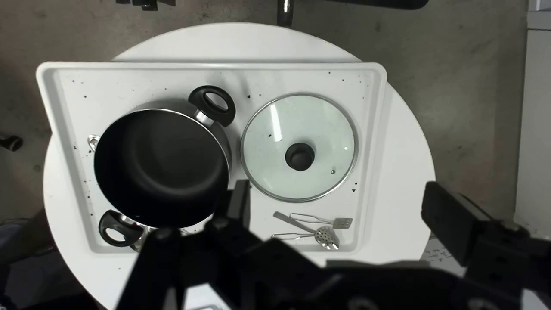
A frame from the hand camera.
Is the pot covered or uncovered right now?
The pot is uncovered.
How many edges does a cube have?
A cube has twelve edges.
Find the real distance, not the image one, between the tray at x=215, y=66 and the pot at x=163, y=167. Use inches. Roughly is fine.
around 10 in
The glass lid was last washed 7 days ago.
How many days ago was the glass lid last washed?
7 days ago.
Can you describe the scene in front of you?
I'm looking down at a white tray on a round white table. The tray holds a dark pot with two black handles, a round glass lid and a few small metal utensils. Parts of my gripper are visible along the lower edge of the view.
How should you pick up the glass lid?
I should grip it by the knob at its centre and lift it straight up, keeping it level so the glass doesn't knock against anything.
